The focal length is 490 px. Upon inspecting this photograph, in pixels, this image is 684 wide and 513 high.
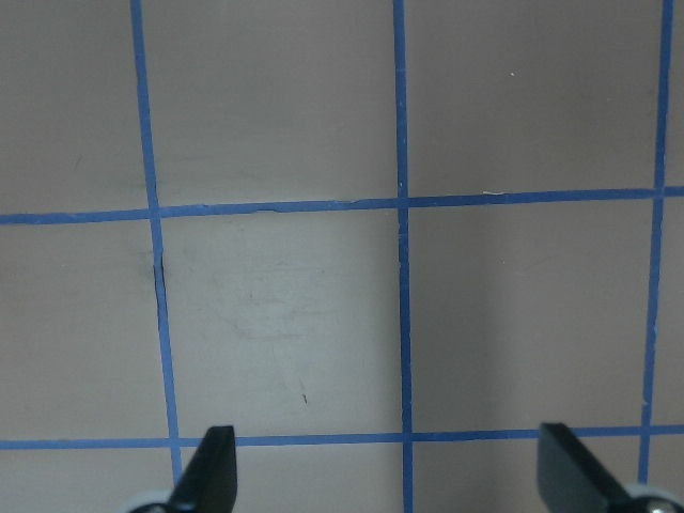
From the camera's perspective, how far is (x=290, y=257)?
482 mm

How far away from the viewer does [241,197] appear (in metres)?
0.475

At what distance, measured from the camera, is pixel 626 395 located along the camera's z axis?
0.493 metres

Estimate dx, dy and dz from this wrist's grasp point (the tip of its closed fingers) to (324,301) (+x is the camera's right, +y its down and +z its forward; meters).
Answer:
(-0.034, -0.013, 0.327)

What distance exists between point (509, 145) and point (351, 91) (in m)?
0.156

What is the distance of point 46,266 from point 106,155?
127 mm

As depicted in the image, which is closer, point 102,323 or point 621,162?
point 621,162

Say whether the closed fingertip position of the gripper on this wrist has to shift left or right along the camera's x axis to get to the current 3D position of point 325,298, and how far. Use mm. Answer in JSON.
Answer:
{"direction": "left", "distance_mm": 33}

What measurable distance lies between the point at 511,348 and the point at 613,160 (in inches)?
8.00

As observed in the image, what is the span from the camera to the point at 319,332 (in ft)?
1.613

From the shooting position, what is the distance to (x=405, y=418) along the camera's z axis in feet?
1.646

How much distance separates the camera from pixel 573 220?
1.545 feet

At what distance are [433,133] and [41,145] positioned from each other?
374mm

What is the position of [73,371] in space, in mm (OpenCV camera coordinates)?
(-279, 118, 503)

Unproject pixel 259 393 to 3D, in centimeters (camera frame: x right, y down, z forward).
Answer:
(-8.9, 14.0, 50.2)

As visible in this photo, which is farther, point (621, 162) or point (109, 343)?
point (109, 343)

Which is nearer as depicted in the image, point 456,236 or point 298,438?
point 456,236

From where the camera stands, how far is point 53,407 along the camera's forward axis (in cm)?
50.8

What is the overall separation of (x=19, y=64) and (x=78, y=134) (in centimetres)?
8.3

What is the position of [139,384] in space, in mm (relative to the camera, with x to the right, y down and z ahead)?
(-211, 131, 503)

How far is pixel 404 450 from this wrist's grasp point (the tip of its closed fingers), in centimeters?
37.6

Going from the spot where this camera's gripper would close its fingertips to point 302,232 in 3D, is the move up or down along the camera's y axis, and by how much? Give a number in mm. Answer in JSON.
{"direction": "up", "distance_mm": 81}

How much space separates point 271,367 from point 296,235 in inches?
5.34

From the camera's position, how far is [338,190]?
0.472 metres

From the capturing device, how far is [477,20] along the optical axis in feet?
1.470
